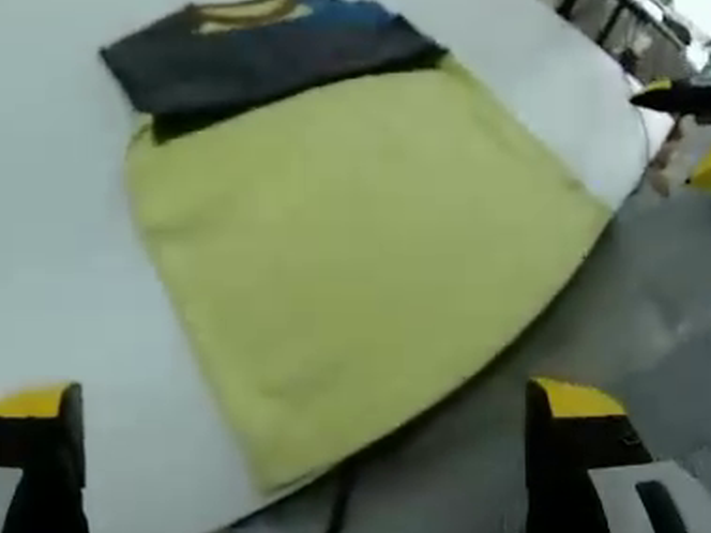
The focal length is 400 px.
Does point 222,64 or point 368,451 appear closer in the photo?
point 368,451

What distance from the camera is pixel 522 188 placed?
319 mm

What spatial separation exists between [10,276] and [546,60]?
2.183 feet

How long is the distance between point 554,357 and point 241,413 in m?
0.212

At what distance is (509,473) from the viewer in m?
0.210

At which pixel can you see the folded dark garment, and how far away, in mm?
(265, 57), 319 mm

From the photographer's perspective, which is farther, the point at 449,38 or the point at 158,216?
the point at 449,38

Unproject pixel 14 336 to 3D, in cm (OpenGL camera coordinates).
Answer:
(-18.8, -4.8, -16.1)

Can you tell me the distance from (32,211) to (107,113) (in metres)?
0.102

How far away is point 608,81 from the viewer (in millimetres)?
537

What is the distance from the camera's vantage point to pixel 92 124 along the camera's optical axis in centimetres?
24.1

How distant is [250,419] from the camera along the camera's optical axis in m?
0.183

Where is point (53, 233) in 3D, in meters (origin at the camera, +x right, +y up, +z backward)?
(-0.187, 0.015, -0.196)

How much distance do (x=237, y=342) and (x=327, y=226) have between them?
9.3 cm

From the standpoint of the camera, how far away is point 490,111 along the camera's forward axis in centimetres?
36.5

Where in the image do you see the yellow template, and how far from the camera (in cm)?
(363,248), 24.8 cm

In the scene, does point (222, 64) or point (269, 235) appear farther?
point (222, 64)

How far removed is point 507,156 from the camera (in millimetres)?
334

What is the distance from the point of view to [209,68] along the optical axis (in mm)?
295
